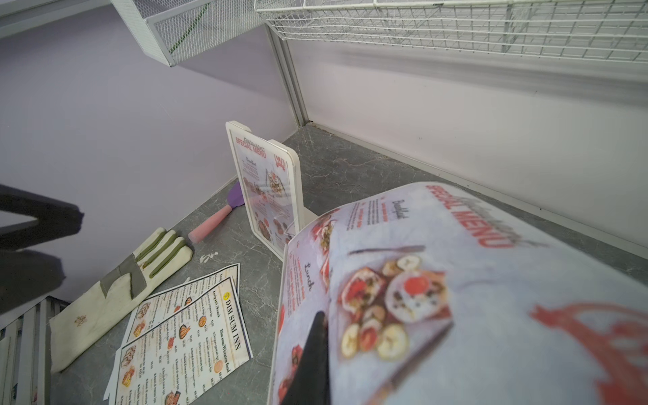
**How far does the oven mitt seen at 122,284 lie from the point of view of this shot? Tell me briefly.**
Approximately 449 mm.

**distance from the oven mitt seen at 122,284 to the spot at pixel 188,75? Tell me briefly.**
425 mm

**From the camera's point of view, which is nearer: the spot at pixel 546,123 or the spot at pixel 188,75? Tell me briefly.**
The spot at pixel 546,123, by the look of it.

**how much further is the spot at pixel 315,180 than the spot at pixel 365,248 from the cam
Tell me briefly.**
by 435 mm

